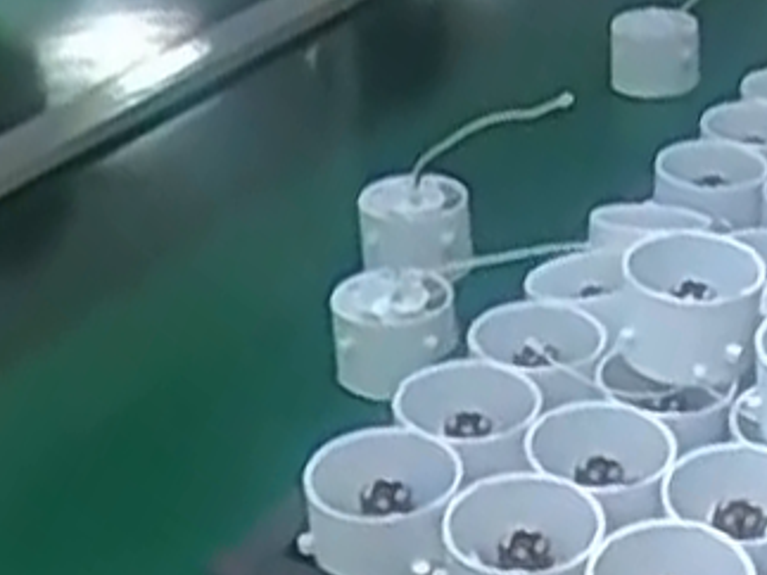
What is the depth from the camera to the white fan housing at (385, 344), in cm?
71.6
